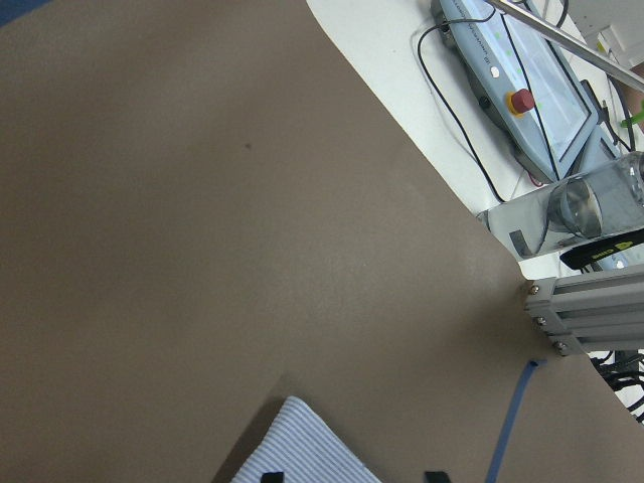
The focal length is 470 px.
From the lens, the spot at (x=628, y=138) is about 0.880 meters away.
The actual distance between the spot at (x=240, y=172) and the spot at (x=628, y=138) is close to 0.886 meters.
Looking through the camera, the spot at (x=409, y=110) is about 0.534 meters away.
Looking through the camera, the spot at (x=300, y=237) is about 0.284 meters away.
